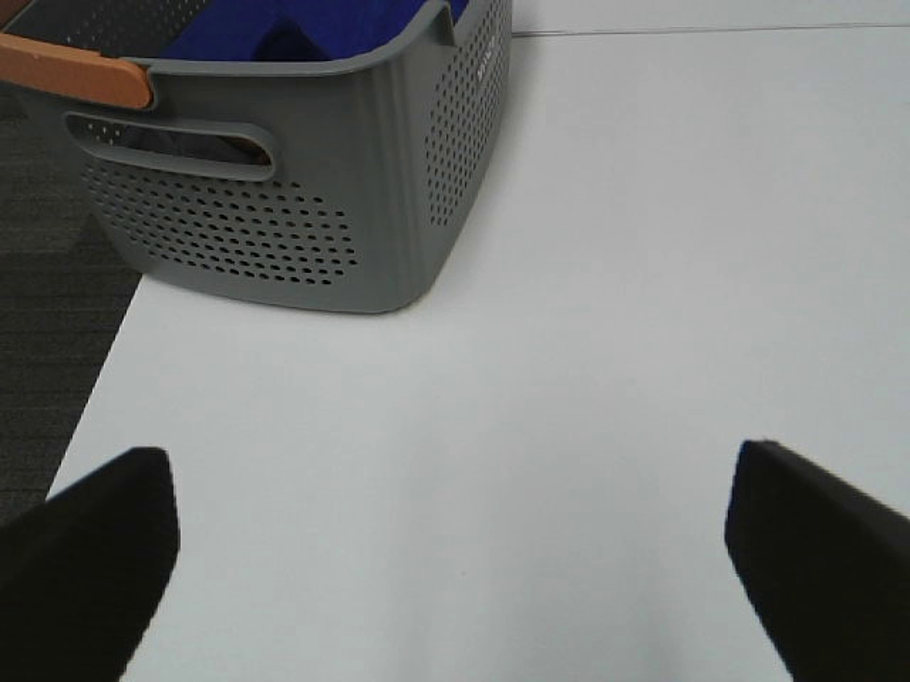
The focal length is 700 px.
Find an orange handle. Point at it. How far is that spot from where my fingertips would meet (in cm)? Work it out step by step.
Where the fingertips would meet: pixel (451, 494), depth ≈ 12.1 cm
Orange handle: pixel (71, 73), depth ≈ 33.5 cm
Ahead = object depth - fingertip depth = 33.5 - 12.1 = 21.4 cm
Right of the fingertips ≈ -18.0 cm
Down from the fingertips ≈ -14.4 cm
Distance = √(ahead² + right² + down²) = √(21.4² + (-18.0)² + (-14.4)²) = 31.5 cm
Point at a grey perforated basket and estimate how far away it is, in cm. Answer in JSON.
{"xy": [300, 213], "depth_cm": 39.5}
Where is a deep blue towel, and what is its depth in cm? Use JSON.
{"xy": [320, 26], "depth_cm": 52.4}
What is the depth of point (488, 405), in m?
0.421
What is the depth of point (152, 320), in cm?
48.0
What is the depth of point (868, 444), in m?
0.392
